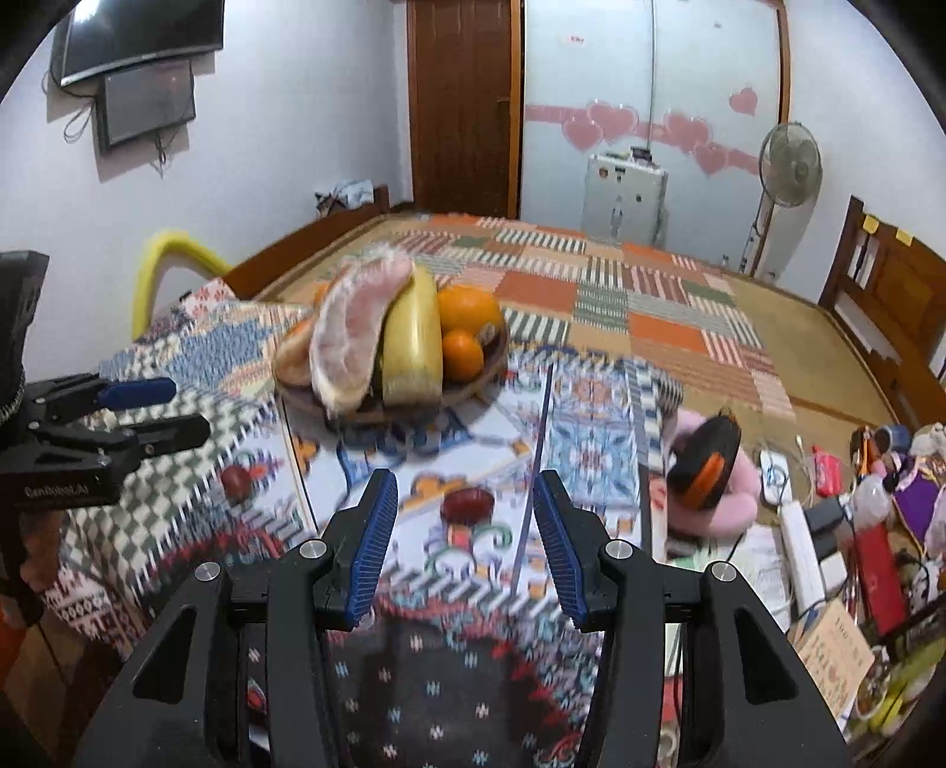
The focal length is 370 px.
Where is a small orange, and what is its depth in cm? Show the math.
Pixel: (465, 361)
Endpoints: (461, 329), (464, 383)
Size in pixels = √((464 − 461)² + (383 − 329)²) = 54 px
Physical size ≈ 3.6 cm
Distance from the camera = focal length × physical size / size in pixels = 370 × 3.6 / 54 = 24.7 cm
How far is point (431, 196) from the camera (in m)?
2.59
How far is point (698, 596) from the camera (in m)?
0.06
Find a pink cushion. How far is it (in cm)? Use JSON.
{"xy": [734, 516], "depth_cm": 31.4}
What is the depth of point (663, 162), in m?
1.44
